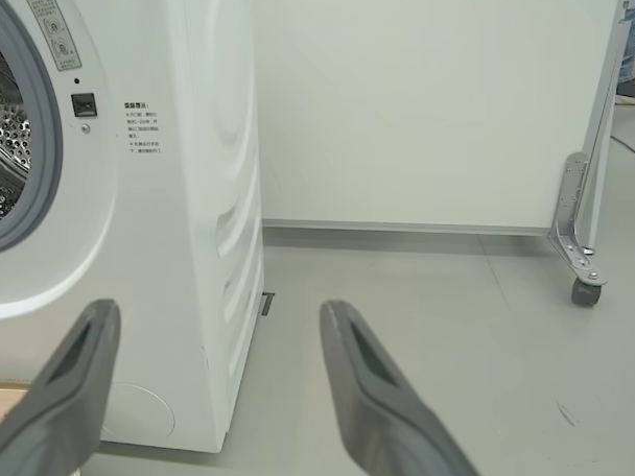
Tell me which of pixel x=590, y=330 and pixel x=14, y=457 is more distant from the lens.
Pixel x=590, y=330.
Does pixel x=22, y=474 fall at a range of less than 4 inches from the camera? True or false?
True.
In this image, is pixel x=291, y=78 over 57 inches away from the camera? True or false?
False.
Check which of pixel x=416, y=359 and pixel x=338, y=194 is farther from the camera.
Pixel x=338, y=194.
How far is pixel x=218, y=14 from where the picture was taken?
22.7 inches.
Distance from pixel x=416, y=359 to pixel x=218, y=14?
22.7 inches.
